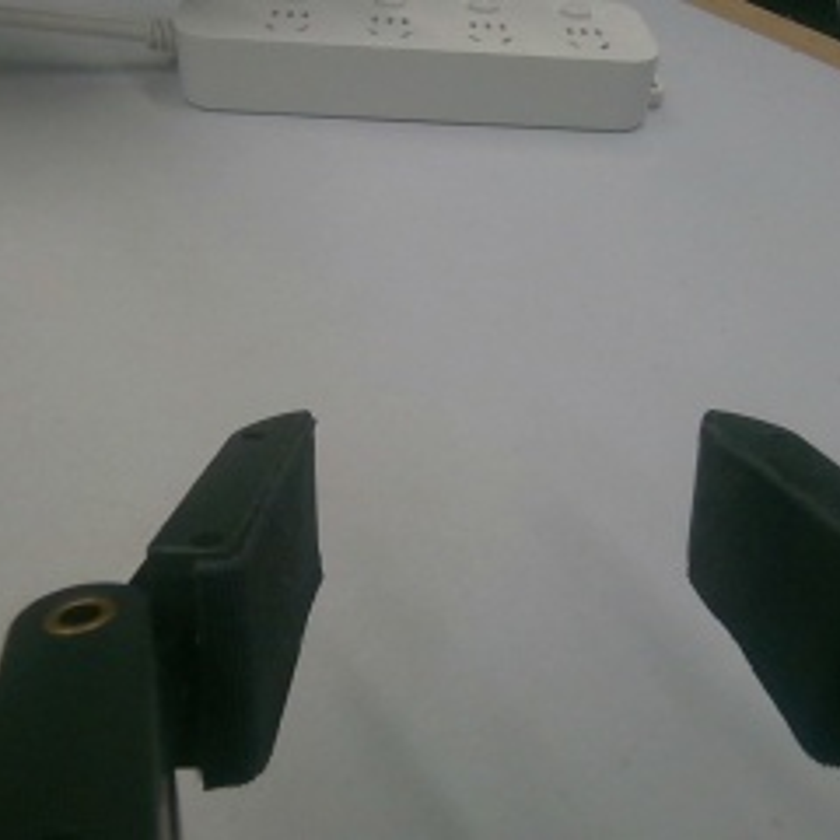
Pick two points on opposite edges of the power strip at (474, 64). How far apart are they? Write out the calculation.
True size ≈ 19.3 cm
Endpoints: (180, 64), (656, 64)
Size in the image = 656 - 180 = 476 px
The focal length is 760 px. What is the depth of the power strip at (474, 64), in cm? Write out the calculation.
Distance from the camera = focal length · true size / size in the image = 760 · 19.3 / 476 = 30.8 cm
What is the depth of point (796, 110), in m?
0.362
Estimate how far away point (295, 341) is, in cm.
22.6
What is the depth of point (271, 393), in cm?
21.1
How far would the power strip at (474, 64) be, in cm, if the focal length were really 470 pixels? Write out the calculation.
Distance from the camera = focal length · true size / size in the image = 470 · 19.3 / 476 = 19.1 cm
